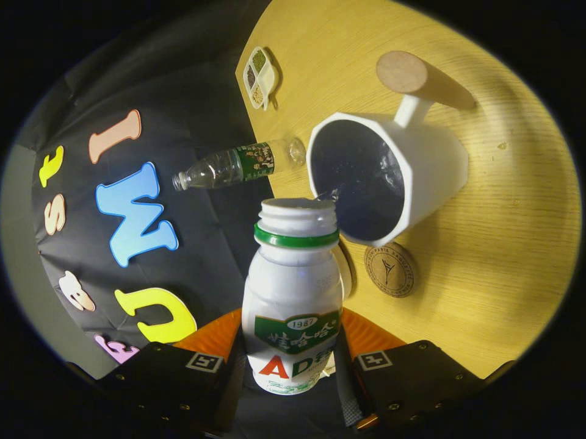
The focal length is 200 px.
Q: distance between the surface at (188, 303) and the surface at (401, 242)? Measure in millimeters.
682
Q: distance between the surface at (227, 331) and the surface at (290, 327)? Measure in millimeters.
42
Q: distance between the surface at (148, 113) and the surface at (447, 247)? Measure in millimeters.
952
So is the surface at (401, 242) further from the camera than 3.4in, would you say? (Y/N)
Y.
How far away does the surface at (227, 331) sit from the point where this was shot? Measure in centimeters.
9.6
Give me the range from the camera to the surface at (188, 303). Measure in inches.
22.5
